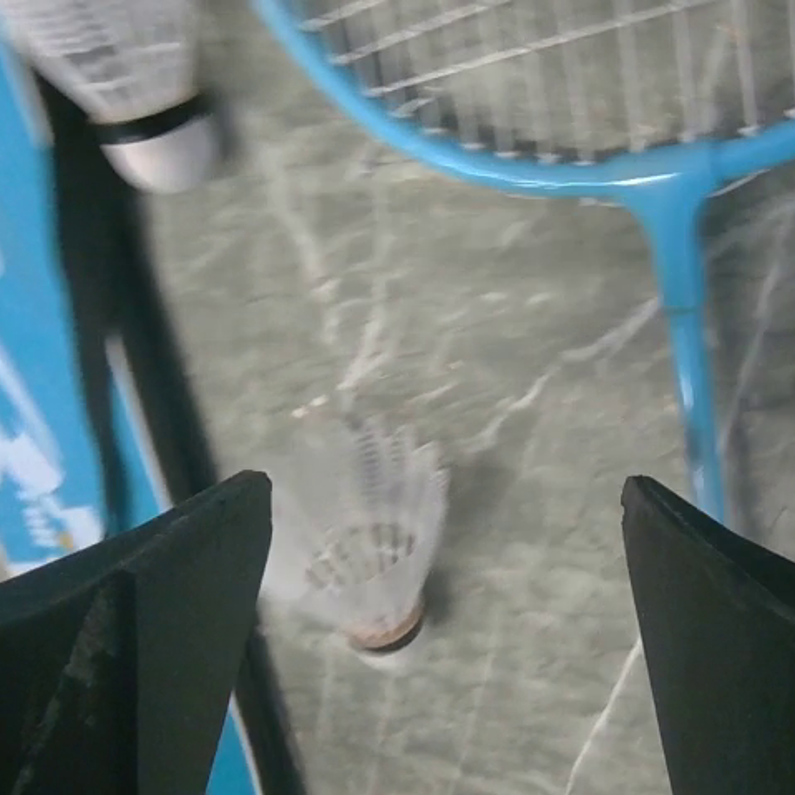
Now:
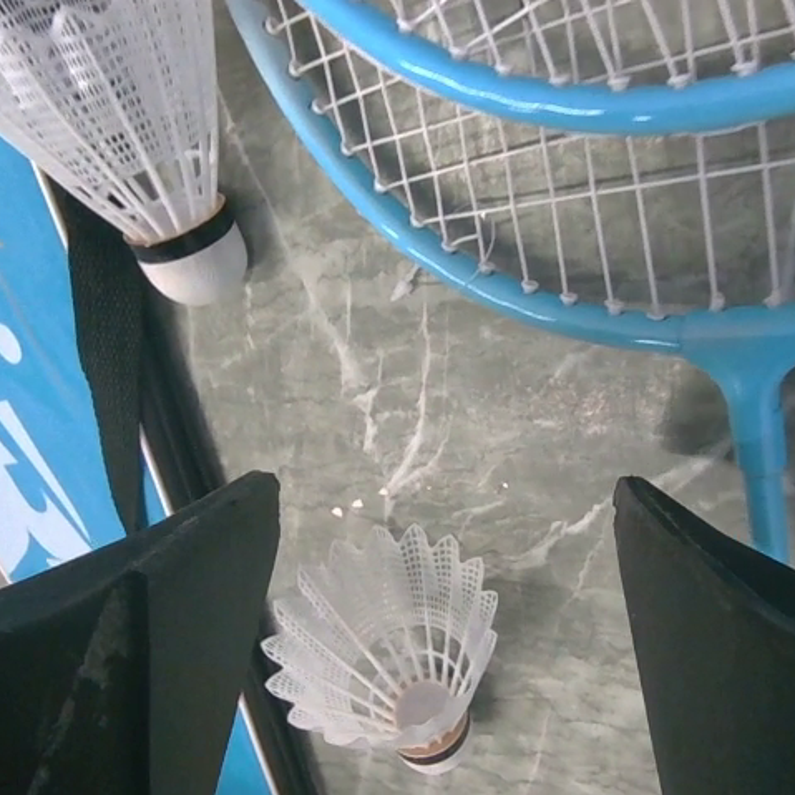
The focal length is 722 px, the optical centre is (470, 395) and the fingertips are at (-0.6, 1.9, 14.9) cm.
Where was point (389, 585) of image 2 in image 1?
[347, 482]
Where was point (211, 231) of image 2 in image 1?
[183, 116]
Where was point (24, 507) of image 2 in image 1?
out of view
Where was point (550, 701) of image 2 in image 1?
[501, 593]
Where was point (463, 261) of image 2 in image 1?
[410, 126]
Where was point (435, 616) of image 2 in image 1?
[391, 512]
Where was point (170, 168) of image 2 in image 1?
[147, 44]
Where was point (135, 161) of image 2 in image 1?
[114, 33]
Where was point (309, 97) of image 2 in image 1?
out of view
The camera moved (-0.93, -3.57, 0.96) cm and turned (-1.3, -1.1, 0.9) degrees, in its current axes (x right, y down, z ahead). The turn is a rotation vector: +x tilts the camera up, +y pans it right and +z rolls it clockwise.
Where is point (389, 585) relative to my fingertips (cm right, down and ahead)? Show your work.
Match in image 1: (347, 482)
Lens distortion: small
Without the rotation = (347, 482) rotated by (1.3, 1.1, -0.9) degrees = (363, 467)
Disparity in y = 467 - 585 = -118 px
Pixels from centre = 467 - 395 = 72 px
Depth = (focal length * move down - pixels from centre * move ahead) / disparity = (722 * (-3.57) - 72 * 0.96) / (-118) = (-2577.54 - 69.12) / (-118) = -2646.66 / (-118) = 22.4 cm
Right of the camera = (x - centre x) * depth / focal length = (389 - 470) * 22.4 / 722 = -2.5 cm
Down from the camera = (y - centre y) * depth / focal length = (585 - 395) * 22.4 / 722 = 5.9 cm
Offset = (right, down, depth) - fingertips = (-2.5, 5.9, 22.4) - (-0.6, 1.9, 14.9) = (-1.9, 4.0, 7.5) cm
Would closing now pinch that exact spot? no
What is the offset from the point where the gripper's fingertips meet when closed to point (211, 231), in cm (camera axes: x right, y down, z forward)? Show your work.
Match in image 1: (183, 116)
Lens distortion: small
Without the rotation = (183, 116) rotated by (1.3, 1.1, -0.9) degrees = (192, 104)
Disparity in y = 104 - 231 = -127 px
Pixels from centre = 104 - 395 = -291 px
Depth = (focal length * move down - pixels from centre * move ahead) / disparity = (722 * (-3.57) - (-291) * 0.96) / (-127) = (-2577.54 - (-279.36)) / (-127) = -2298.18 / (-127) = 18.1 cm
Right of the camera = (x - centre x) * depth / focal length = (211 - 470) * 18.1 / 722 = -6.5 cm
Down from the camera = (y - centre y) * depth / focal length = (231 - 395) * 18.1 / 722 = -4.1 cm
Offset = (right, down, depth) - fingertips = (-6.5, -4.1, 18.1) - (-0.6, 1.9, 14.9) = (-5.9, -6.0, 3.2) cm
Would closing now pinch that exact spot? no
